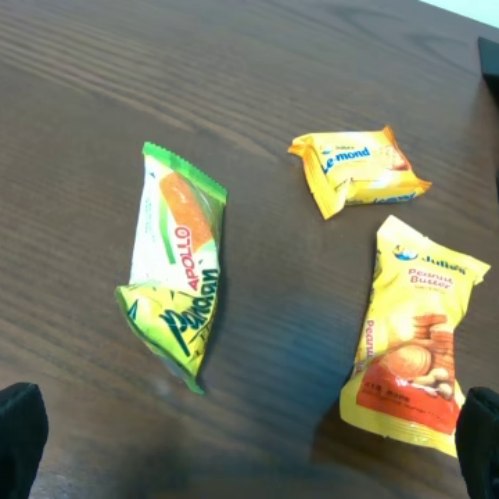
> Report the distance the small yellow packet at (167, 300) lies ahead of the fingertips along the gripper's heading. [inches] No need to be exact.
Roughly 4 inches.
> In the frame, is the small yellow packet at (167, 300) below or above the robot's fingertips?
Above.
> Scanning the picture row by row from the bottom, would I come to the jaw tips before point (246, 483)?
No.
